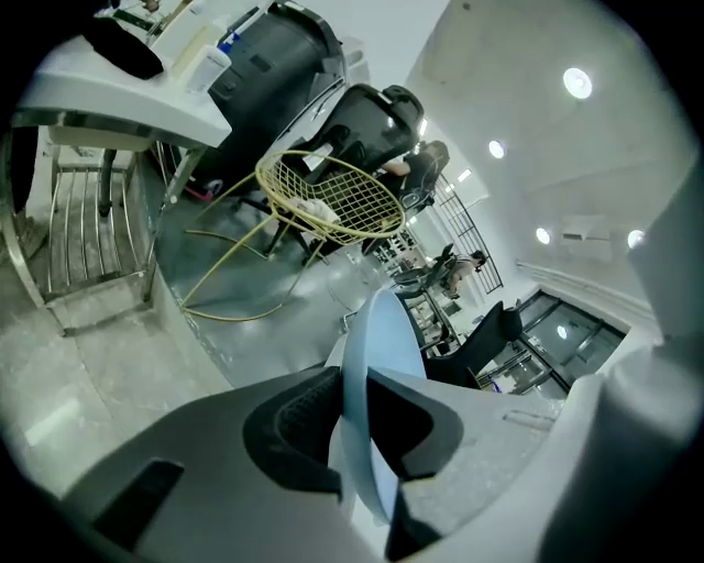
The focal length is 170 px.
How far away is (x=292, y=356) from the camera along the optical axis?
2.265 ft

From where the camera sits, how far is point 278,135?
72.2 centimetres

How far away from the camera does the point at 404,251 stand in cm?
517.4

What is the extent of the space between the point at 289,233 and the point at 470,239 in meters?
5.71

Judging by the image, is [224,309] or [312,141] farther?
[312,141]

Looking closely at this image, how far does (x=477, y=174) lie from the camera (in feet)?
13.06

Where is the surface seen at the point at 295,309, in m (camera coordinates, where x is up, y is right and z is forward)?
(-0.144, -0.302, 0.895)

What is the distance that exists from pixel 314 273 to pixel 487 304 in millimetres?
6041

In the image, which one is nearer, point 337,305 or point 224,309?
point 224,309

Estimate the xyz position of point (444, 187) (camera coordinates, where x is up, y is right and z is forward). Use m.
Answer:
(3.175, 3.131, 4.586)

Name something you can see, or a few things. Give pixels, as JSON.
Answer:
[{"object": "pale blue plate", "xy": [385, 333]}]

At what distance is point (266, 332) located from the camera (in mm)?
652

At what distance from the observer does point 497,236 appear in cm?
439.9

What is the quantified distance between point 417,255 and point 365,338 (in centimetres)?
551.4

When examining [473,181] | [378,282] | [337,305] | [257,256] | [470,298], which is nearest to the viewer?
[257,256]

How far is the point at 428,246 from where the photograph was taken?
5124 mm

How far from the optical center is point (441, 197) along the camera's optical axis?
15.432ft

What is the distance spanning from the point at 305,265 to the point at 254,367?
861 mm
